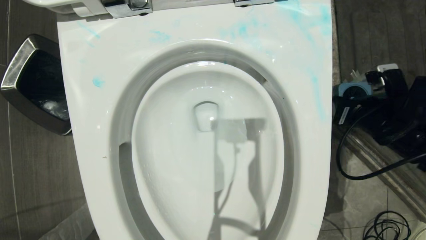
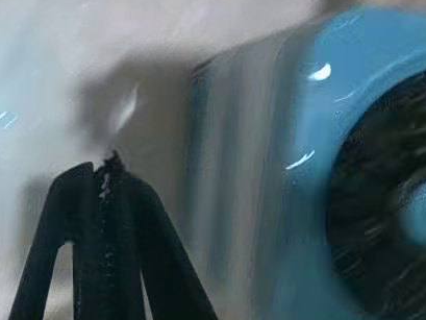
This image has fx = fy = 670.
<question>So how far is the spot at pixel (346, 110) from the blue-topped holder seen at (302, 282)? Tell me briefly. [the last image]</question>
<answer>Around 2 inches.</answer>
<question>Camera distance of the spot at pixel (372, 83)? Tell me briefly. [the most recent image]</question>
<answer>Approximately 8 inches.</answer>
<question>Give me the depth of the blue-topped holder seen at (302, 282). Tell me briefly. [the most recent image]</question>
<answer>About 8 inches from the camera.</answer>
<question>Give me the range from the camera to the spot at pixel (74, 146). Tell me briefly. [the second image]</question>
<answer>It's roughly 13 inches from the lens.</answer>
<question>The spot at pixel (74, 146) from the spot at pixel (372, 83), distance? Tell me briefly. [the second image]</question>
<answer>Roughly 7 inches.</answer>
